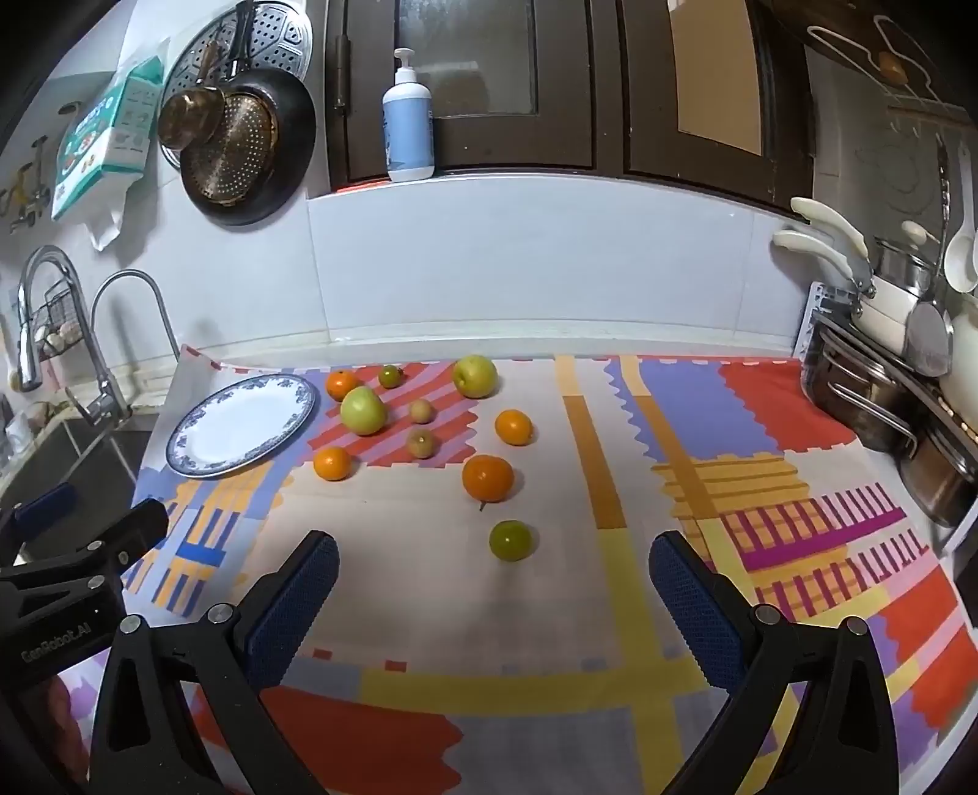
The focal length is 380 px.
Moving the soap bottle over to the blue-and-white patterned plate located at (252, 415) requires a horizontal shift in the frame to the left.
For the soap bottle located at (409, 147) to end up where the green fruit located at (361, 410) is, the camera-frame move is 31 millimetres left, 314 millimetres down and 6 millimetres forward.
Sliding the soap bottle over to the larger orange located at (487, 476) would move it in the image in this vertical direction: down.
